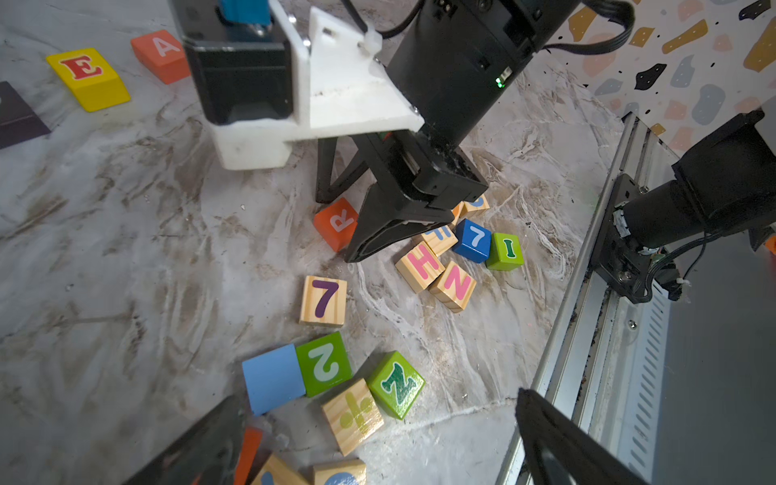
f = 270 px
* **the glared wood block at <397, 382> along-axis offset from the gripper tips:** 2.4 inches
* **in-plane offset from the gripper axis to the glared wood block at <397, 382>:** right: 0.3 inches / down: 2.5 inches
